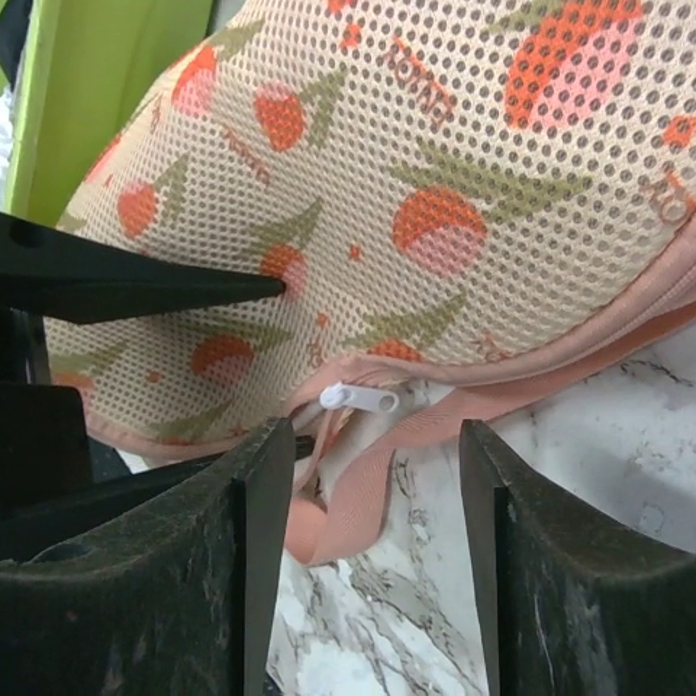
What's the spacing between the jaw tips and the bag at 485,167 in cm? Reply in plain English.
I estimate 6.5 centimeters.

